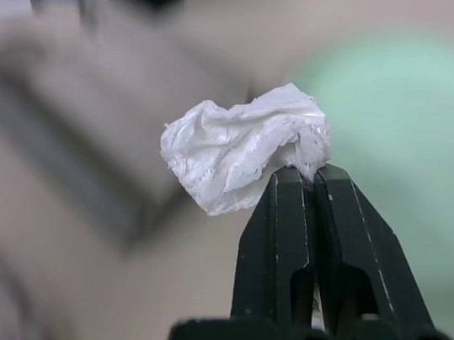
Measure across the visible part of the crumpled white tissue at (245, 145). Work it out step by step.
Real size: about 5.1 cm
Endpoints: (177, 177), (321, 110)
Size in the image = sqrt((321 - 177)^2 + (177 - 110)^2) = 159 px
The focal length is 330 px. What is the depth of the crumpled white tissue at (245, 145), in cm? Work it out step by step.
Depth = focal length * real size / size in the image = 330 * 5.1 / 159 = 10.6 cm
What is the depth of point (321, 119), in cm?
10.3
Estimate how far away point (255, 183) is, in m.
0.10
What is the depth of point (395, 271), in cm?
6.1
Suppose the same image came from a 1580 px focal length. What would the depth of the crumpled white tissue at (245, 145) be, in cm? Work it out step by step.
Depth = focal length * real size / size in the image = 1580 * 5.1 / 159 = 50.7 cm
